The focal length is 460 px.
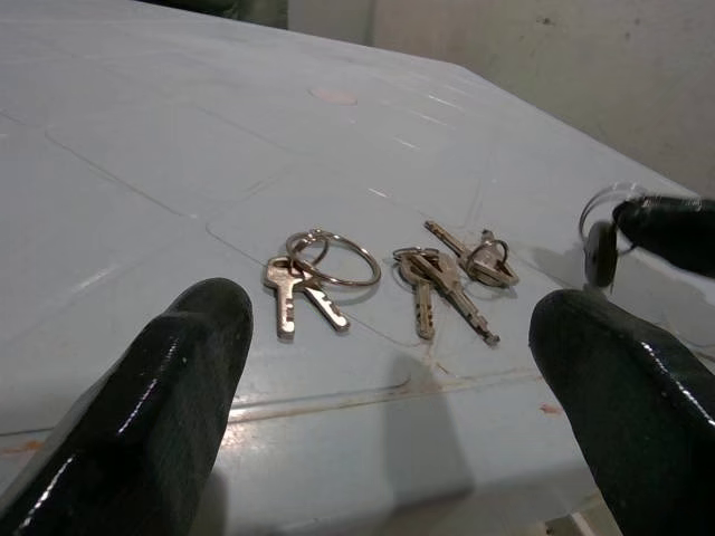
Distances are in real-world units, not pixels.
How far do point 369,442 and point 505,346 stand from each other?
78 millimetres

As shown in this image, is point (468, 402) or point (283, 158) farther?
point (283, 158)

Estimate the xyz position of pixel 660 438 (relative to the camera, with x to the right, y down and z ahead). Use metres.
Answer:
(0.042, 0.024, 0.065)

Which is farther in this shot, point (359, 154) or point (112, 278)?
point (359, 154)

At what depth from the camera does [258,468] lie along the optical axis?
0.382 ft

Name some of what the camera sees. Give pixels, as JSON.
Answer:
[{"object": "key ring", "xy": [598, 223]}]

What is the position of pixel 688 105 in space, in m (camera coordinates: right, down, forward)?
(0.576, -0.293, 0.804)

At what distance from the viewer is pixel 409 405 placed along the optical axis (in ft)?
0.48

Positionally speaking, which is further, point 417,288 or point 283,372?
point 417,288

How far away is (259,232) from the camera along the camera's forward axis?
0.680 ft

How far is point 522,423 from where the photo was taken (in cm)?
15.2

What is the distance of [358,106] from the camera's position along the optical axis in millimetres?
444

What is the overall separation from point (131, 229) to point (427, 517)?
155 millimetres

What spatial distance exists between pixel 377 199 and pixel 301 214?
5.7 cm

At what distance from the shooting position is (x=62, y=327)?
5.42 inches

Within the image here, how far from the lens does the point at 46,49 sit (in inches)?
14.50

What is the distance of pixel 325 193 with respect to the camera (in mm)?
258

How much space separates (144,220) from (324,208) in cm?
8.8
